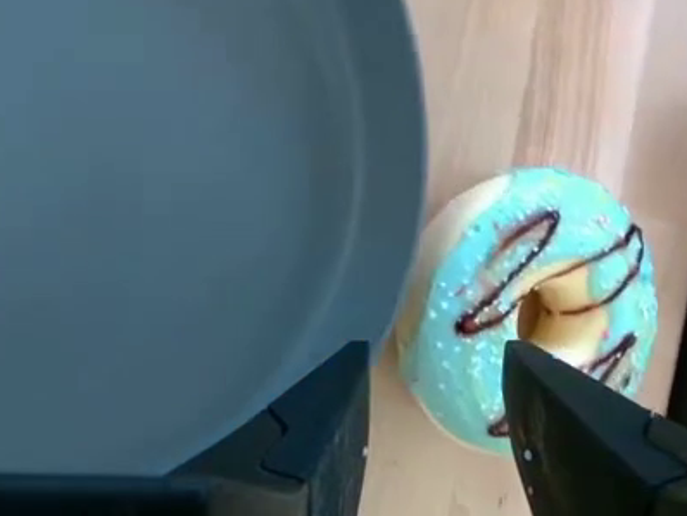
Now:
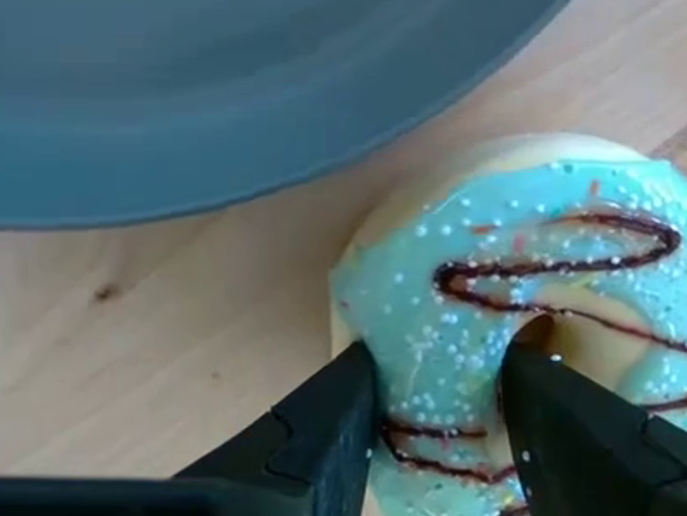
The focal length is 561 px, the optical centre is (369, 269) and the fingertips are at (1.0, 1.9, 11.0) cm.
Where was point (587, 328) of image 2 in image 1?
[551, 283]
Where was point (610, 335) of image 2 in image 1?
[565, 278]
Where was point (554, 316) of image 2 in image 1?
[531, 293]
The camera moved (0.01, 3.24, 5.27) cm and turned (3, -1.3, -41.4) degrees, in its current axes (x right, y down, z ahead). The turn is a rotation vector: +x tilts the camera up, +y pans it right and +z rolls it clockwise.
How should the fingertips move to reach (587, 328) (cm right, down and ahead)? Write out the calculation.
Same point in image 1: (551, 283)
Lens distortion: small
With the camera's turn undone = (551, 283) rotated by (-3, 1.3, 41.4) degrees = (500, 433)
Disparity in y = 433 − 328 = 105 px
Pixels from centre = 433 − 269 = 164 px
Depth = (focal length × move down − pixels from centre × move ahead) ÷ disparity = (561 × 3.24 − 164 × 5.27) ÷ 105 = (1817.64 − 864.28) ÷ 105 = 953.36 ÷ 105 = 9.1 cm
Right of the camera = (x − centre x) × depth ÷ focal length = (587 − 369) × 9.1 ÷ 561 = 3.5 cm
Down from the camera = (y − centre y) × depth ÷ focal length = (328 − 269) × 9.1 ÷ 561 = 1.0 cm
Offset = (right, down, depth) − fingertips = (3.5, 1.0, 9.1) − (1.0, 1.9, 11.0) = (2.5, -0.9, -1.9) cm
Between the fingers? maybe
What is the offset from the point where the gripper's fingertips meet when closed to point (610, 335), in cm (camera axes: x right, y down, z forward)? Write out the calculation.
Same point in image 1: (565, 278)
Lens distortion: small
With the camera's turn undone = (565, 278) rotated by (-3, 1.3, 41.4) degrees = (514, 439)
Disparity in y = 439 − 335 = 104 px
Pixels from centre = 439 − 269 = 170 px
Depth = (focal length × move down − pixels from centre × move ahead) ÷ disparity = (561 × 3.24 − 170 × 5.27) ÷ 104 = (1817.64 − 895.9) ÷ 104 = 921.74 ÷ 104 = 8.9 cm
Right of the camera = (x − centre x) × depth ÷ focal length = (610 − 369) × 8.9 ÷ 561 = 3.8 cm
Down from the camera = (y − centre y) × depth ÷ focal length = (335 − 269) × 8.9 ÷ 561 = 1.0 cm
Offset = (right, down, depth) − fingertips = (3.8, 1.0, 8.9) − (1.0, 1.9, 11.0) = (2.8, -0.9, -2.1) cm
Between the fingers? maybe
